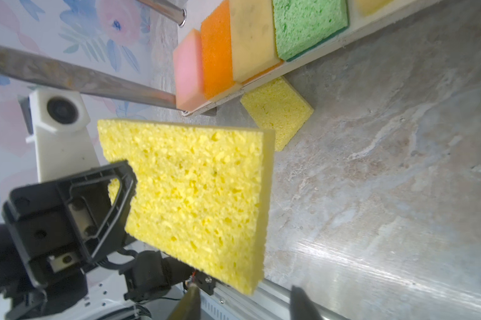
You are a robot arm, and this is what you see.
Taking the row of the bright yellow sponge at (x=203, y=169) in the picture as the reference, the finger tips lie below it.
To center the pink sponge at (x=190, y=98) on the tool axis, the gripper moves 0.098 metres to the left and 0.045 metres up.
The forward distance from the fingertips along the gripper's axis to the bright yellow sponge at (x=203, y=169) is 0.033 metres.
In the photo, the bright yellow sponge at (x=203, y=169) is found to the left of the gripper.
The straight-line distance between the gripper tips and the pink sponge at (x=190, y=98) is 0.323 metres.
